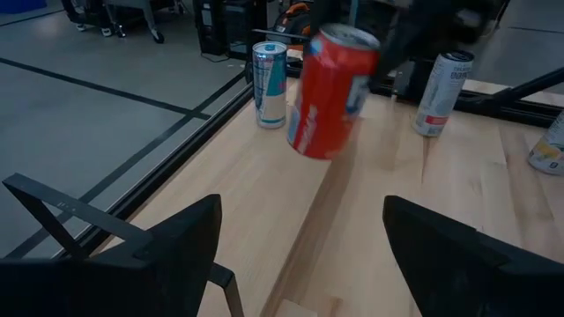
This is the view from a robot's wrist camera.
Looking at this wrist-camera photo, should the end effector go up or down to be pointed right at the red can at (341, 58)? Answer: Up
Should the end effector go left or right so it's aligned with the red can? Answer: Right
If the end effector travels 4 in straight along where it's pointed, does it stop short of the red can? Answer yes or no. Answer: Yes
